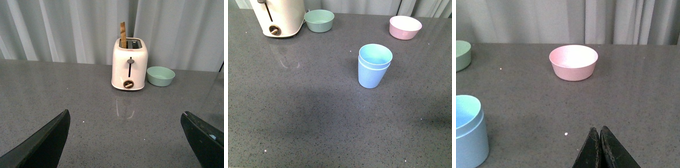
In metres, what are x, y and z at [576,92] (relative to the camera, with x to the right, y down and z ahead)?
(0.018, 0.020, 0.510)

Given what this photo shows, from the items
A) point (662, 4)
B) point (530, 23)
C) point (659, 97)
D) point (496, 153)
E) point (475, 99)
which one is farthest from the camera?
point (530, 23)

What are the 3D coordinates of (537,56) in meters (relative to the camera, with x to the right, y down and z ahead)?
(-0.088, -0.078, 0.661)

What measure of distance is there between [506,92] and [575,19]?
0.316 m

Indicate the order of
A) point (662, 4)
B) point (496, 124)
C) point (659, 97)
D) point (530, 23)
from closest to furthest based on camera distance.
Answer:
point (496, 124), point (659, 97), point (662, 4), point (530, 23)

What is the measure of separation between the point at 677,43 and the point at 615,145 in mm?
747

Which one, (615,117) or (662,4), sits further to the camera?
(662,4)

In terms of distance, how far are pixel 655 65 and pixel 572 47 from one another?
8.91 inches

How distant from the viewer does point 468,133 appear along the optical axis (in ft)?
1.032

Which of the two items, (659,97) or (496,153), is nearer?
(496,153)

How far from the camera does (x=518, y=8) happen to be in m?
0.700

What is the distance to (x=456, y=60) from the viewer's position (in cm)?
58.5

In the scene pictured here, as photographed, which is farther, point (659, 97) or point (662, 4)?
point (662, 4)

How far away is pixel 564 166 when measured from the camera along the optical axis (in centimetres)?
35.6

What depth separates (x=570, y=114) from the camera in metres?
0.453

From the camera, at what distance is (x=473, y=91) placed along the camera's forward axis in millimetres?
529

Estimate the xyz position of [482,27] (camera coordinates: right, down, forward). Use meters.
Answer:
(-0.267, -0.177, 0.725)

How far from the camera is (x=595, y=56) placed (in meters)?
0.569

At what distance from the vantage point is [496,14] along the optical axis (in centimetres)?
69.6

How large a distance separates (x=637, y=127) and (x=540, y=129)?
0.584ft

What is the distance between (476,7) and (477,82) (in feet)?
0.870

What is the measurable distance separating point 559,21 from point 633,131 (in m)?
0.424

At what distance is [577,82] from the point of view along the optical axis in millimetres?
542
